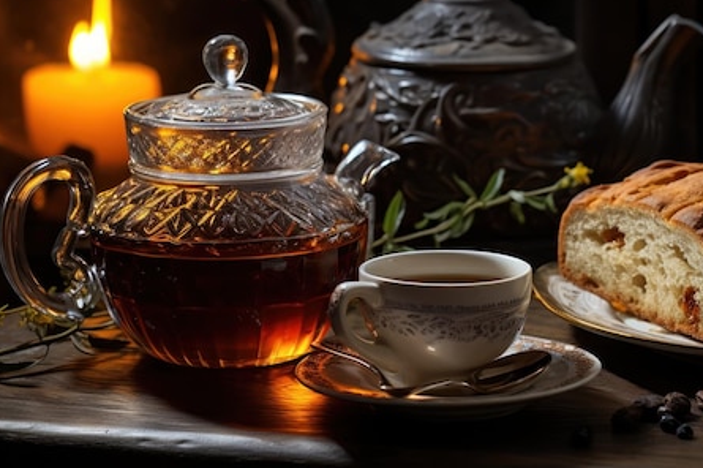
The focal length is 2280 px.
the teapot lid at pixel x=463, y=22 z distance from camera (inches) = 54.3
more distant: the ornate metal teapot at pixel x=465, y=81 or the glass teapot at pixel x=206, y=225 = ornate metal teapot
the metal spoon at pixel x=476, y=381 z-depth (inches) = 41.5
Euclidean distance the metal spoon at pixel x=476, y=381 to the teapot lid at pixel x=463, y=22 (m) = 0.376
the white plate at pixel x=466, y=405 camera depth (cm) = 102.3
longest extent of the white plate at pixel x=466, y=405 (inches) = 5.5
